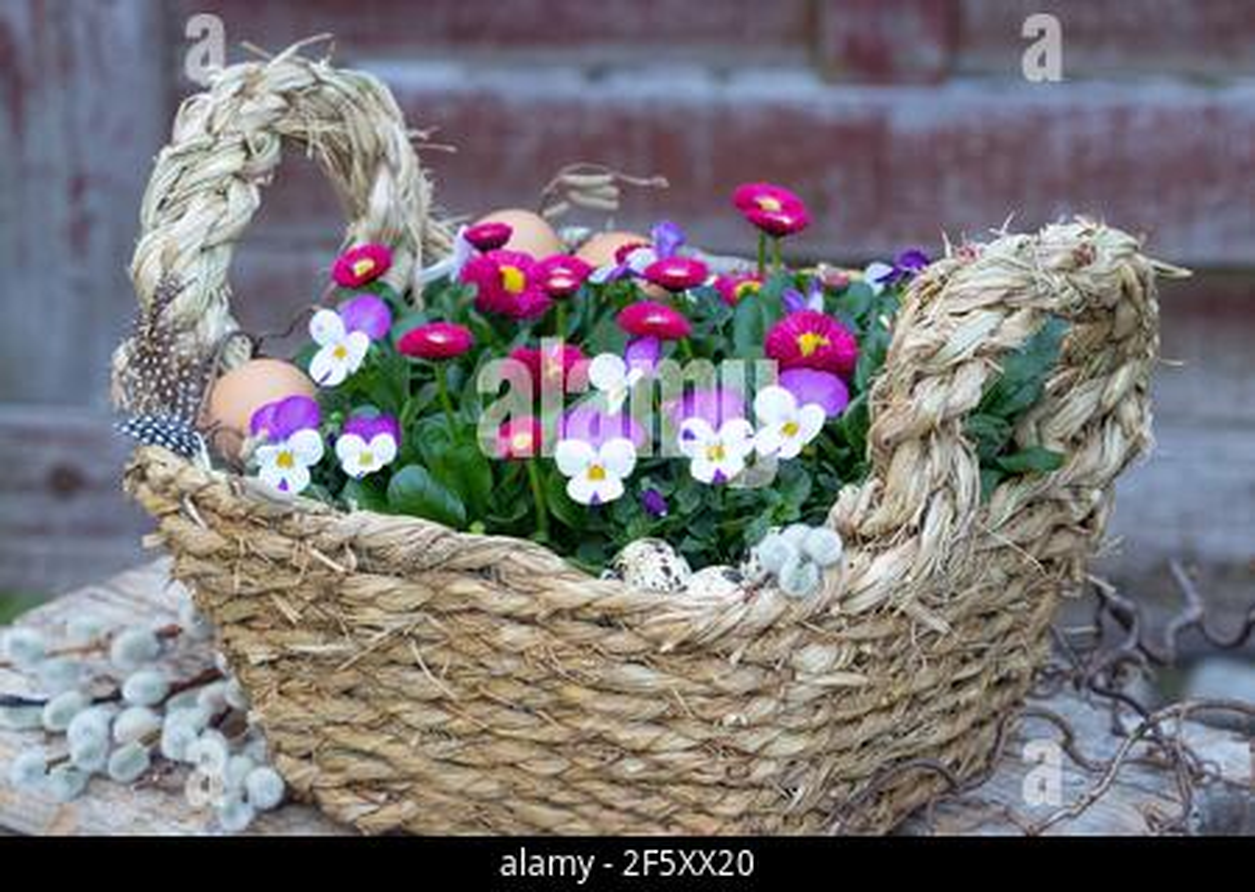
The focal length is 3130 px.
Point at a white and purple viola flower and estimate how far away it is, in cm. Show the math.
Position in the image: (288, 441)
Edges: (283, 491), (291, 397)
Span in pixels = sqrt((291 - 283)^2 + (491 - 397)^2) = 94 px
Actual span ≈ 3.6 cm
Depth = focal length * actual span / span in pixels = 3130 * 3.6 / 94 = 119.9 cm
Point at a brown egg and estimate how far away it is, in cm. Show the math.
Position in the image: (249, 400)
Edges: (210, 436), (291, 363)
Span in pixels = sqrt((291 - 210)^2 + (436 - 363)^2) = 109 px
Actual span ≈ 4.2 cm
Depth = focal length * actual span / span in pixels = 3130 * 4.2 / 109 = 120.6 cm
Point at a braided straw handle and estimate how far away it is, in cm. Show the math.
Position in the image: (952, 380)
Edges: (857, 611), (1119, 232)
Span in pixels = sqrt((1119 - 857)^2 + (611 - 232)^2) = 461 px
Actual span ≈ 16.1 cm
Depth = focal length * actual span / span in pixels = 3130 * 16.1 / 461 = 109.3 cm
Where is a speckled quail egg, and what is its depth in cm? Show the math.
Position in the image: (651, 567)
Edges: (614, 558), (690, 575)
Span in pixels = sqrt((690 - 614)^2 + (575 - 558)^2) = 78 px
Actual span ≈ 2.7 cm
Depth = focal length * actual span / span in pixels = 3130 * 2.7 / 78 = 108.3 cm
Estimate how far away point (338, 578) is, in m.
1.117
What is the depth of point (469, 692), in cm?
112.9
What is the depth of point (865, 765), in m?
1.157
